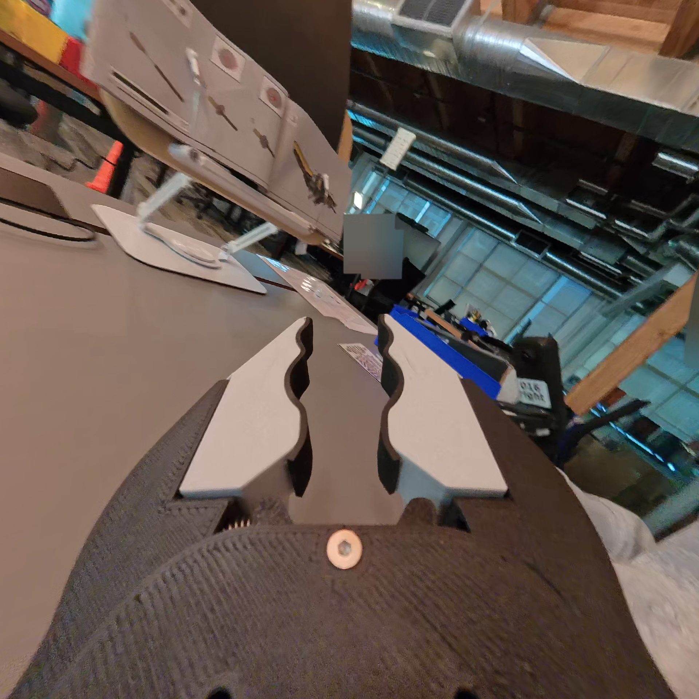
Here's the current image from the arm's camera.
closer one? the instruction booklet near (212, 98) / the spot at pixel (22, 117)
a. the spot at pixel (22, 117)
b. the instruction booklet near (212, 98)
b. the instruction booklet near (212, 98)
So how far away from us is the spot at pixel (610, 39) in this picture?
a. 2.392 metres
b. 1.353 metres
a. 2.392 metres
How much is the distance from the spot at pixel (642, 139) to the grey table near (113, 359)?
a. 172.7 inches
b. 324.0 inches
a. 172.7 inches
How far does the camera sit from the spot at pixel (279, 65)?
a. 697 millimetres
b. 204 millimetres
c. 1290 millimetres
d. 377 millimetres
d. 377 millimetres
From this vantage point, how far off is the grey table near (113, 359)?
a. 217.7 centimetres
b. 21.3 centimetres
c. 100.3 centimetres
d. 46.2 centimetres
b. 21.3 centimetres
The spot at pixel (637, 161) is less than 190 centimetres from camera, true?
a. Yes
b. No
b. No
